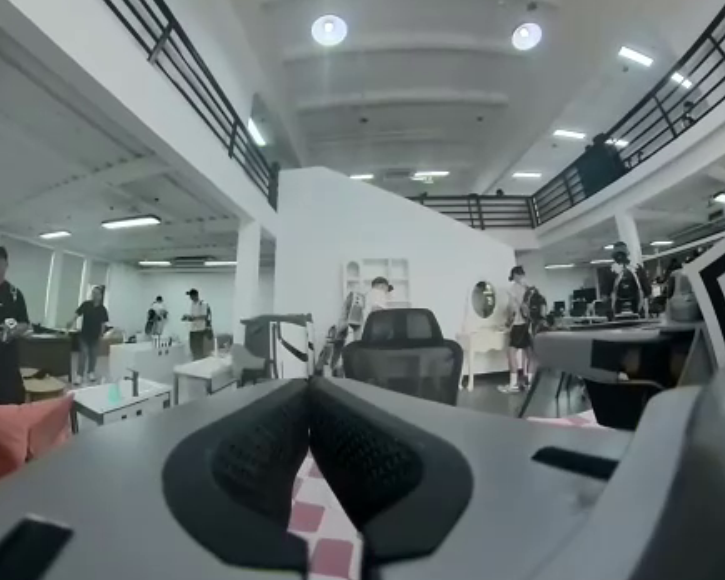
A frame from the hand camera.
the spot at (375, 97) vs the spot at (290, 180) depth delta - 111 centimetres
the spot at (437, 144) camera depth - 742 centimetres
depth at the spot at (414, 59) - 430 centimetres
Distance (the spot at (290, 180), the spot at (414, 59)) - 400 centimetres
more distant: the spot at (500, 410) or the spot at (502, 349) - the spot at (502, 349)
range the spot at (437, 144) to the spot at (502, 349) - 663 centimetres
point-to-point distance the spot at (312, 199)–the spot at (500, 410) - 420 centimetres
